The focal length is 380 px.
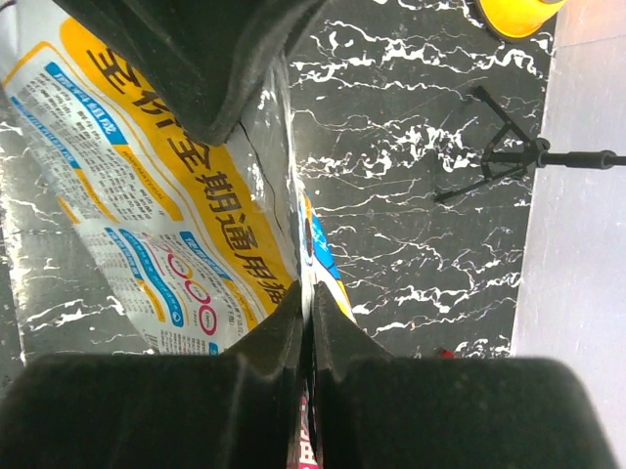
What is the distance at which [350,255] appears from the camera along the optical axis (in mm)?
478

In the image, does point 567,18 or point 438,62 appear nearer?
point 438,62

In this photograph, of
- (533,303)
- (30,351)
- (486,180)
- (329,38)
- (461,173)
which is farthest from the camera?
(533,303)

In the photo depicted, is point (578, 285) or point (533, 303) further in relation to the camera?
point (533, 303)

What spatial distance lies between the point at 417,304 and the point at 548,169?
316 millimetres

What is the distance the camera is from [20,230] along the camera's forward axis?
0.311 metres

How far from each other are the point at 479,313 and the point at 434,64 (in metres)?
0.393

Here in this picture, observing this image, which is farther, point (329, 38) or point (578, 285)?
point (578, 285)

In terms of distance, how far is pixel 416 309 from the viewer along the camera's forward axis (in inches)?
21.82

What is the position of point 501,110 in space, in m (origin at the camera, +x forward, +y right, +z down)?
(0.502, 0.248, -0.168)

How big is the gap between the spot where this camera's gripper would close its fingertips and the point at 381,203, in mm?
353

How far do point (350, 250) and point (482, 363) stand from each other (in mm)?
444

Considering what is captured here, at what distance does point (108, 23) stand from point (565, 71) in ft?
2.254

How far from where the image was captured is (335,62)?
0.415 meters

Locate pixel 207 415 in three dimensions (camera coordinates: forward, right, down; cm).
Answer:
(3.0, -0.8, 1.4)

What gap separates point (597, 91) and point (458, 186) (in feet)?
0.805

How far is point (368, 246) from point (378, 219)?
37 millimetres

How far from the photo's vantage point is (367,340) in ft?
0.290

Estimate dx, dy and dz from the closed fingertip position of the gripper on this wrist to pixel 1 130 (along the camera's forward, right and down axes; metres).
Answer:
(0.143, -0.239, -0.103)

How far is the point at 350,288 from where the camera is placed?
1.601 feet

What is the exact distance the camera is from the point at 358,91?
1.431 feet

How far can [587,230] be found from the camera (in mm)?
576

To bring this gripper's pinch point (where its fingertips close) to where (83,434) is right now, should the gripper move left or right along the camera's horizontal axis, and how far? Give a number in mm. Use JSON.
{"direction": "left", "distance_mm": 16}

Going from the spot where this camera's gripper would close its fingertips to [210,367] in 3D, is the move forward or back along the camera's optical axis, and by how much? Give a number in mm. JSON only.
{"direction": "back", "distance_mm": 116}

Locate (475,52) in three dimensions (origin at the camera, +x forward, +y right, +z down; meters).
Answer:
(0.511, 0.218, -0.251)

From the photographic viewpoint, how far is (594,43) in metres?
0.544

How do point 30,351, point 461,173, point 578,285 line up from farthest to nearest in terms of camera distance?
point 578,285 → point 461,173 → point 30,351
